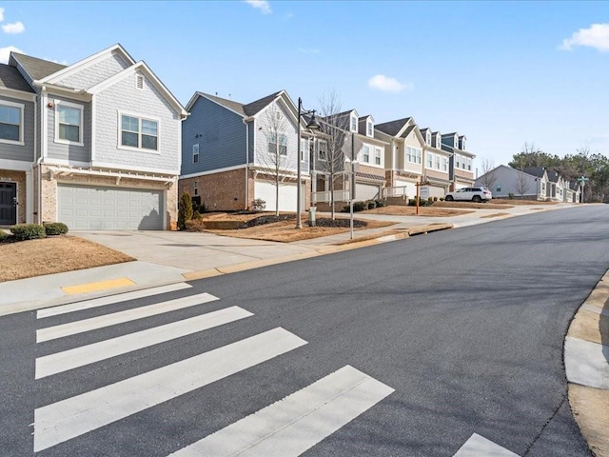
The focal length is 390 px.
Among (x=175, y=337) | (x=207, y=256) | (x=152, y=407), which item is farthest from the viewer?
(x=207, y=256)

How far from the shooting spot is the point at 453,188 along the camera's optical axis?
50656 mm

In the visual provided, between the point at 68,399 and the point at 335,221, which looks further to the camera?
the point at 335,221

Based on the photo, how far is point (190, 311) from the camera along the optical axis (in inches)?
238

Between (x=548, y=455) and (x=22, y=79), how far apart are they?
2374 cm

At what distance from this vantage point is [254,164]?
26281mm

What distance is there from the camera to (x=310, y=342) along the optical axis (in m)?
4.75

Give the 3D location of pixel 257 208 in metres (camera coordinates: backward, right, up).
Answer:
(-26.73, -3.25, 1.35)

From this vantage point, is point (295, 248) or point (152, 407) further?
point (295, 248)

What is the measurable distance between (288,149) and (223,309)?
23.7 m

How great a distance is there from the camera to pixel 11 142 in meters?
17.7

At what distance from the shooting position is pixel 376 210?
97.8 ft

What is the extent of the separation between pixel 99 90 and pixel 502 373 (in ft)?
66.2

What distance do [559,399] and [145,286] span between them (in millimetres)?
7086

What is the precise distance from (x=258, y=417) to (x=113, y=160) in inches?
741

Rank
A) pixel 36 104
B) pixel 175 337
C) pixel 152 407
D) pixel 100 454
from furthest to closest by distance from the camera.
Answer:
pixel 36 104, pixel 175 337, pixel 152 407, pixel 100 454

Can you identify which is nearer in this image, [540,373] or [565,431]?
[565,431]

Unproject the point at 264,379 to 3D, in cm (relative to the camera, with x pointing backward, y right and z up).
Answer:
(-385, -40, -150)

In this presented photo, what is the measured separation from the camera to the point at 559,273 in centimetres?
800

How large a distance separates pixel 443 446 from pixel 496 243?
1066 cm

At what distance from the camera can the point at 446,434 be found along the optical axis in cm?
297

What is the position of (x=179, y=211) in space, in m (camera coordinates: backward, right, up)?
(-21.61, -6.99, 0.93)

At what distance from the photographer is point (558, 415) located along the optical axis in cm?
326
